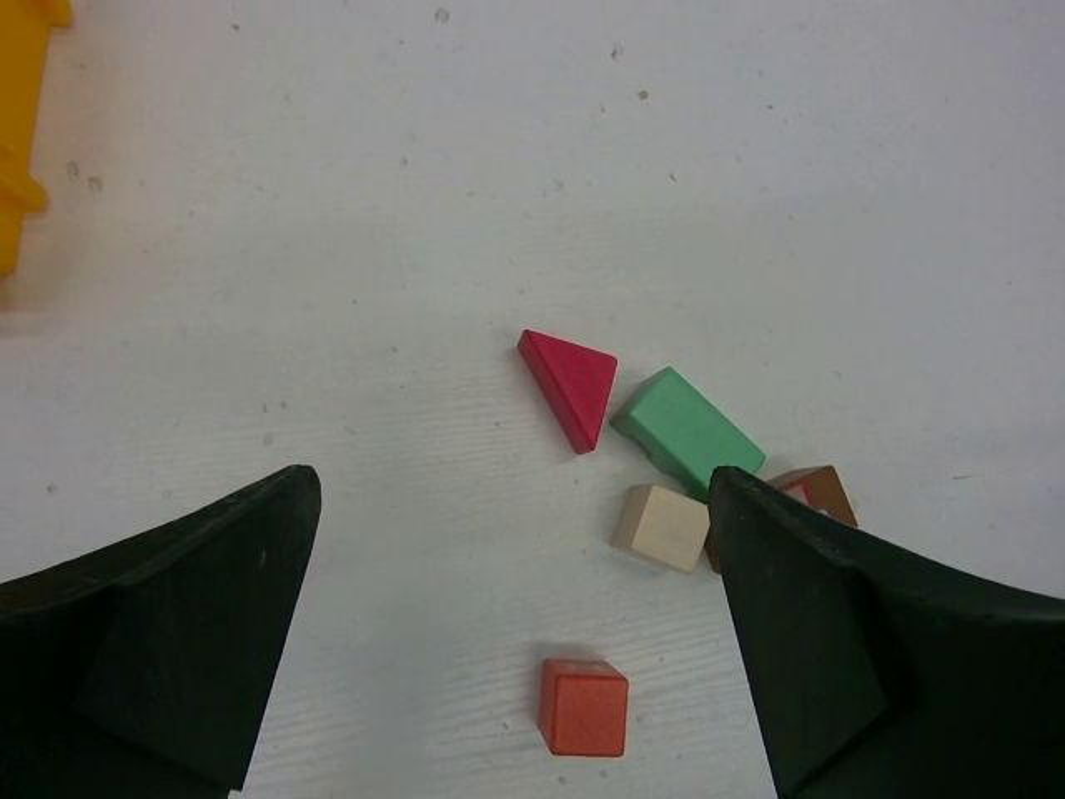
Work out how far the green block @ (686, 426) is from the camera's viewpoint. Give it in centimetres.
28.0 cm
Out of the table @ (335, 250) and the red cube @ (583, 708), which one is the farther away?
the table
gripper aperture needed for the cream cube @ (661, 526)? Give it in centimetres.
3.8 cm
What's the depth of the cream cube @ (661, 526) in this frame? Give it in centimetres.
27.0 cm
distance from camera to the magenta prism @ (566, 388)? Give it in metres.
0.273 m
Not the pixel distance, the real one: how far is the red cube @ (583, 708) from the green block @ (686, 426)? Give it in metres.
0.122 m
